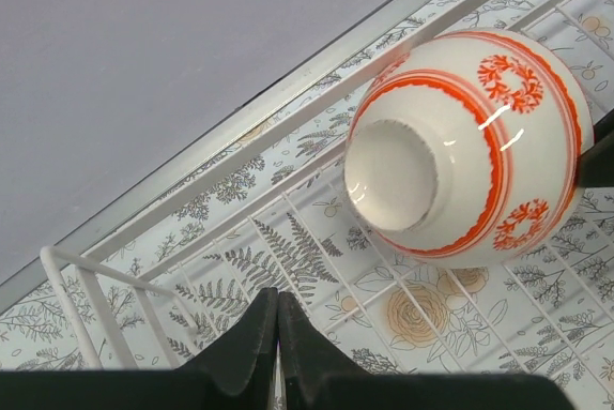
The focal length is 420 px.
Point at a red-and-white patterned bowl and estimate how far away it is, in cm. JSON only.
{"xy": [472, 130], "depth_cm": 15.7}
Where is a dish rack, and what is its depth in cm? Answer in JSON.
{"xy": [548, 314], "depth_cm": 26.1}
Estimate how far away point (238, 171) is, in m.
0.314
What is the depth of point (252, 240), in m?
0.303
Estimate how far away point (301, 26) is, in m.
0.323
